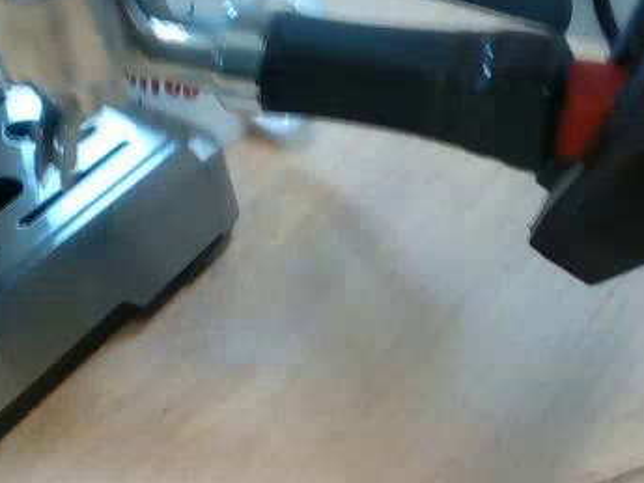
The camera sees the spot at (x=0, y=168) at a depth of 44 centimeters.
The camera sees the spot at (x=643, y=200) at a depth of 26 centimeters.
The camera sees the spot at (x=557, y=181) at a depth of 28 centimeters.
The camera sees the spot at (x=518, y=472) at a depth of 41 centimeters.
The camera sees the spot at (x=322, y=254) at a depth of 50 centimeters.
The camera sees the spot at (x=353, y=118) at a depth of 28 centimeters.
